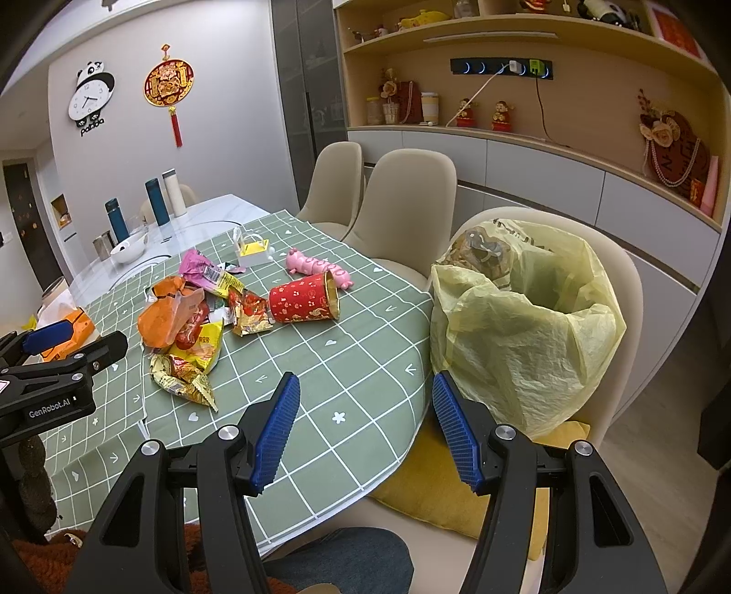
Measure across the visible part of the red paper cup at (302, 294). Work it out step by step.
Actual size ≈ 5.5 cm
Edge pixels: (301, 278), (305, 320)
Apparent size = √((305 − 301)² + (320 − 278)²) = 42 px
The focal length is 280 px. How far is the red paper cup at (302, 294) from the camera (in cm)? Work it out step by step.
Depth = focal length × actual size ÷ apparent size = 280 × 5.5 ÷ 42 = 36.7 cm
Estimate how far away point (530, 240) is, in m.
0.351
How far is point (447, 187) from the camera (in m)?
0.840
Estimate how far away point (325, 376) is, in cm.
31.5
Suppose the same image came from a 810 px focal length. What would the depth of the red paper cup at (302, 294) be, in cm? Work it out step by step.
Depth = focal length × actual size ÷ apparent size = 810 × 5.5 ÷ 42 = 106.1 cm
